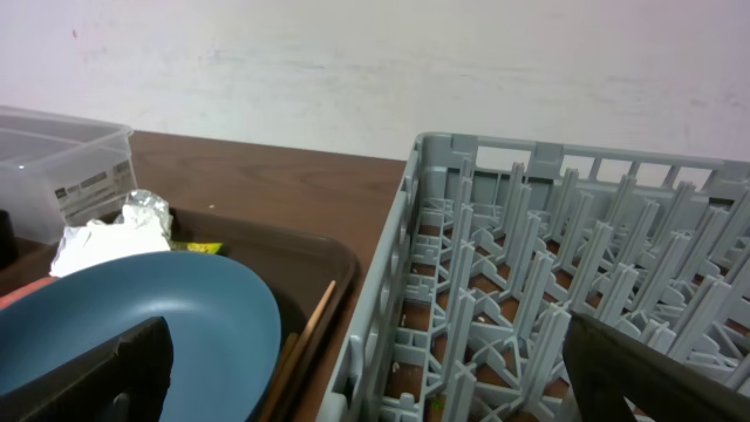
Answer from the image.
Question: For alignment with the dish at (176, 311), is a left correction of the hand required? (yes/no)
Answer: Yes.

Question: How far past the fingertips, in the pointing direction, is the dish at (176, 311)? No need to be exact.
Answer: Around 18 centimetres.

